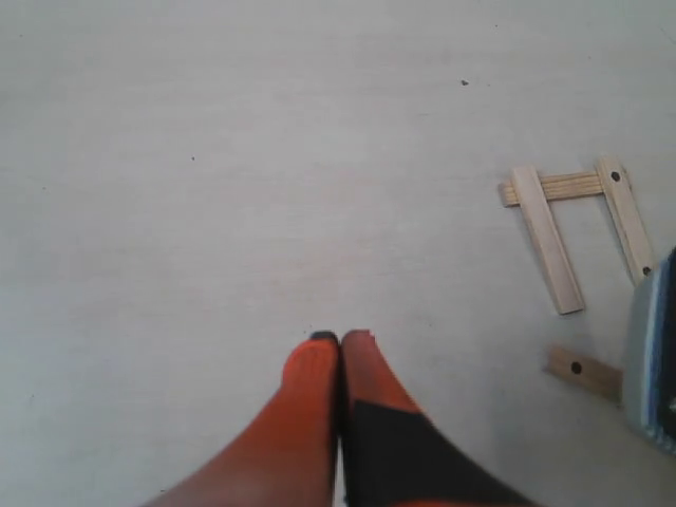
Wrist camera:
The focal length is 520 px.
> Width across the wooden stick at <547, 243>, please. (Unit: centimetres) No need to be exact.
Somewhere near 2 cm.
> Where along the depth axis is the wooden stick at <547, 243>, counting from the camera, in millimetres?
Around 374 mm.
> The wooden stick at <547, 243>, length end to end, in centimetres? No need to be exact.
I'd say 11 cm.
